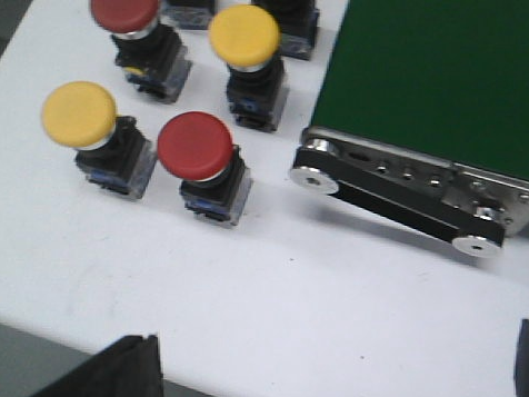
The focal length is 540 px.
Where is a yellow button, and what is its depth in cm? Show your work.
Position in the image: (80, 110)
Opposite edges: (42, 114), (116, 114)
Apparent size = 116 - 42 = 74 px
Physical size ≈ 3.7 cm
Distance = focal length × physical size / apparent size = 540 × 3.7 / 74 = 27.0 cm
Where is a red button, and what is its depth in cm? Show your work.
Position in the image: (196, 149)
Opposite edges: (158, 152), (232, 140)
Apparent size = √((232 - 158)² + (152 - 140)²) = 75 px
Physical size ≈ 3.7 cm
Distance = focal length × physical size / apparent size = 540 × 3.7 / 75 = 26.6 cm
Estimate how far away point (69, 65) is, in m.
0.38
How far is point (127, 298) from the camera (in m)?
0.33
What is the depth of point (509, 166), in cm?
27.4
